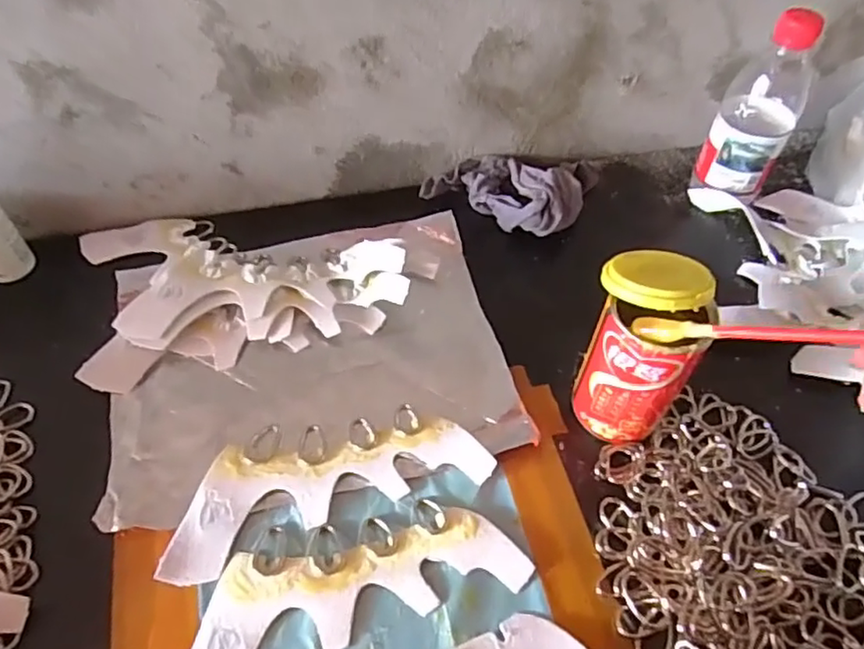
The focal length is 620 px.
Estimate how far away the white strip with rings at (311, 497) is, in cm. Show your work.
Endpoints: (153, 577), (491, 455)
Physical span ~ 24.6 cm
Span in pixels = sqrt((491 - 153)**2 + (577 - 455)**2) = 359 px
Depth = focal length * physical span / span in pixels = 620 * 24.6 / 359 = 42.5 cm
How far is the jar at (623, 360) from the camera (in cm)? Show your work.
Endpoints: (669, 251), (622, 442)
Physical span ~ 13.2 cm
Span in pixels = sqrt((669 - 622)**2 + (442 - 251)**2) = 197 px
Depth = focal length * physical span / span in pixels = 620 * 13.2 / 197 = 41.5 cm
